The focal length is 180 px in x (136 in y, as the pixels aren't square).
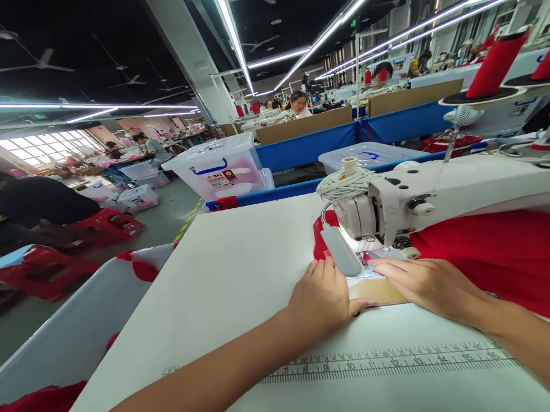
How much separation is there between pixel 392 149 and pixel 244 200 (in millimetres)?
977

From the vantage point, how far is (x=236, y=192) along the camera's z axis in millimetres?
917

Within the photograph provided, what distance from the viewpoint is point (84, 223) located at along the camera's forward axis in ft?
7.308

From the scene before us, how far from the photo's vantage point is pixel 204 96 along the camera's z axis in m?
4.211

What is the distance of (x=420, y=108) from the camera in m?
1.436

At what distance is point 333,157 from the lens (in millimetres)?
1198

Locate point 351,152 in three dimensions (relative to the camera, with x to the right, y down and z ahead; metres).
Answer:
(0.512, -0.478, 1.191)

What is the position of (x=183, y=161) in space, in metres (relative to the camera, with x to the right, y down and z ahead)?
(-0.382, -0.247, 0.775)

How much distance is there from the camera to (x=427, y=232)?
305 mm

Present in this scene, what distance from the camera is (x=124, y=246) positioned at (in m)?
2.060

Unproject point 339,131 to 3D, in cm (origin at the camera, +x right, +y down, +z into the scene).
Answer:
(54.8, -84.4, 151.0)

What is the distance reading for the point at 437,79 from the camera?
1.722 meters

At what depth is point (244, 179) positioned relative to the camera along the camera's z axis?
2.913 ft
